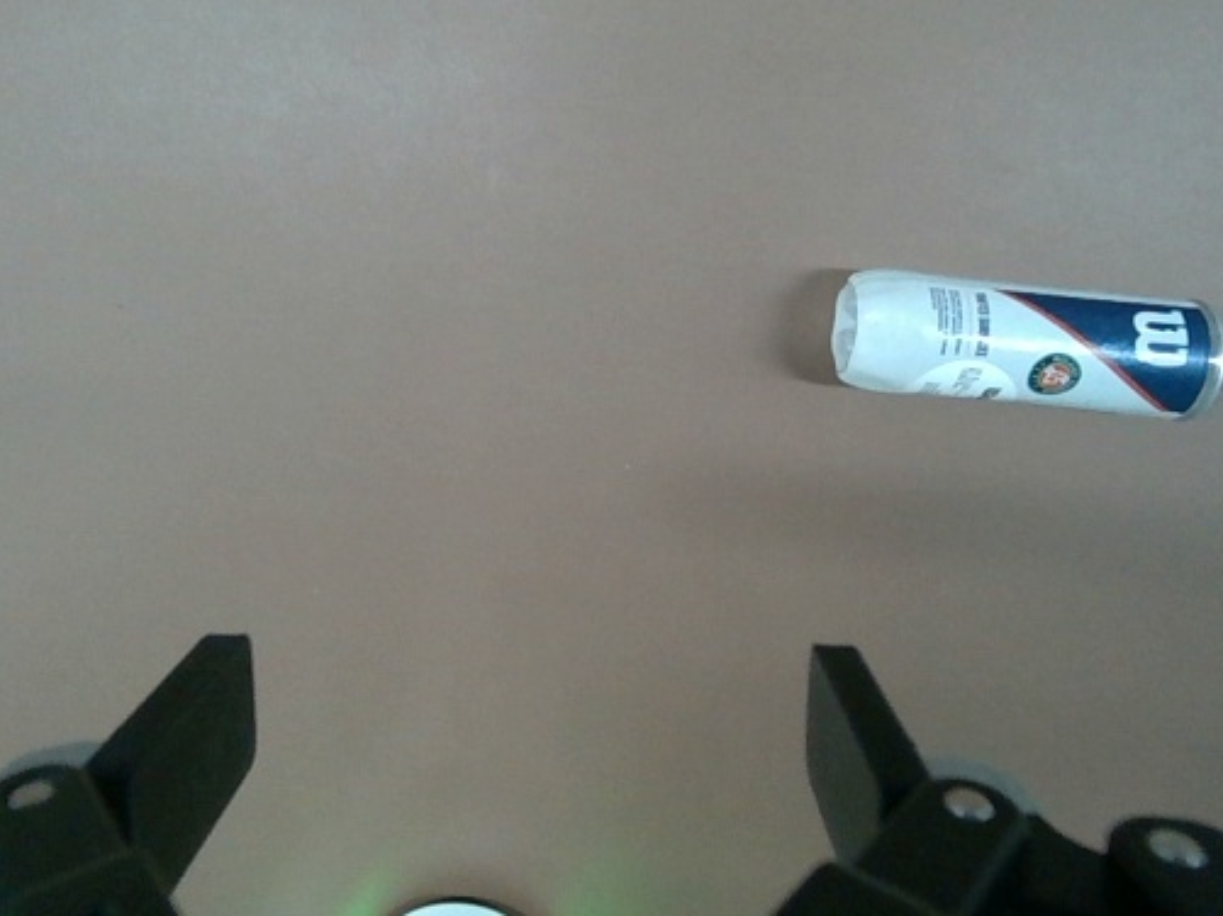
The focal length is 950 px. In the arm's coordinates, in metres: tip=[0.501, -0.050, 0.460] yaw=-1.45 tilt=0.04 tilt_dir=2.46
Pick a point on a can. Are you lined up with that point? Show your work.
Can: at (912, 332)
Where the gripper would land: (596, 356)
Gap right in the picture ≈ 0.186 m
Gap up in the picture ≈ 0.020 m
Picture right, in the arm's axes = (cos(yaw), sin(yaw)) = (cos(-1.45), sin(-1.45)) = (0.121, -0.993)
Picture up, in the arm's axes = (-sin(yaw), cos(yaw)) = (0.993, 0.121)
Move = gap right × picture right + gap up × picture up = 0.186 × (0.121, -0.993) + 0.020 × (0.993, 0.121) = (0.042, -0.182) m
Target = tip + move = (0.501, -0.050) + (0.042, -0.182) = (0.543, -0.232) m
Length of the move = √(0.042² + (-0.182)²) = 0.187 m
Lined up (within 0.02 m)? 0.187 ≥ 0.02, so no
